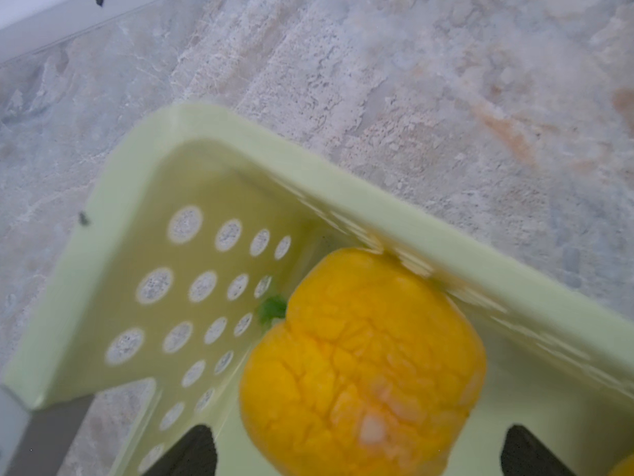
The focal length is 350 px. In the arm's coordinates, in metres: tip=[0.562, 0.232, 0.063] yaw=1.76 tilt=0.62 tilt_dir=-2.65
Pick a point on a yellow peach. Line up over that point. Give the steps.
Yellow peach: pixel (360, 367)
Where the gripper would land: (363, 445)
Error right in the image ≈ 0.002 m
Error up in the image ≈ 0.022 m
Image right, in the arm's axes = (cos(yaw), sin(yaw)) = (cos(1.76), sin(1.76)) = (-0.188, 0.982)
Image up, in the arm's axes = (-sin(yaw), cos(yaw)) = (-0.982, -0.188)
Move = error right · image right + error up · image up = 0.002 · (-0.188, 0.982) + 0.022 · (-0.982, -0.188) = (-0.022, -0.002) m
Goal = tip + move = (0.562, 0.232) + (-0.022, -0.002) = (0.540, 0.230) m
Distance to move = √((-0.022)² + (-0.002)²) = 0.022 m
Already lined up (within 0.02 m)? 0.022 ≥ 0.02, so no
